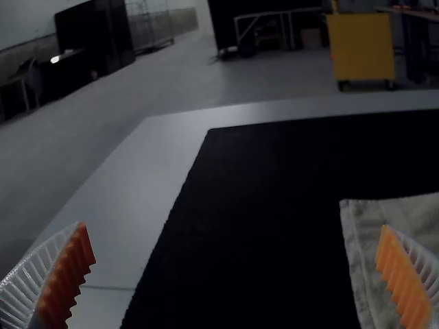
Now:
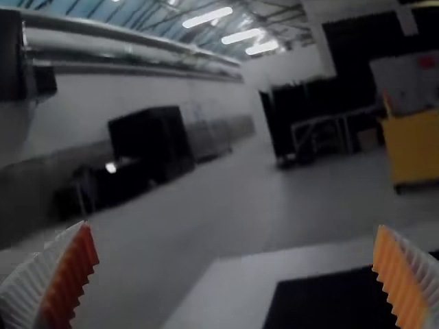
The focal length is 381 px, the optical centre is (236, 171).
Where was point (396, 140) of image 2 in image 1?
[342, 37]
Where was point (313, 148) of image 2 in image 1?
[255, 42]
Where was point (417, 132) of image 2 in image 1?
[364, 32]
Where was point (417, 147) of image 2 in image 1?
[363, 46]
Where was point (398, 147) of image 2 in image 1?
[343, 43]
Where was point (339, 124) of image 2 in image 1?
[283, 21]
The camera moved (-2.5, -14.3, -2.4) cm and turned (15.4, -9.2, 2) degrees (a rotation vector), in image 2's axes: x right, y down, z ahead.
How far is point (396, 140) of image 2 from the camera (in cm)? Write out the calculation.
Match in image 1: (342, 37)
Lens distortion: too large to triangulate
Depth by eye ≈ 360.0 cm
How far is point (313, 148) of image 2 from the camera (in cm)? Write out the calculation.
Match in image 1: (255, 42)
Lens distortion: too large to triangulate
Depth by eye ≈ 658.1 cm
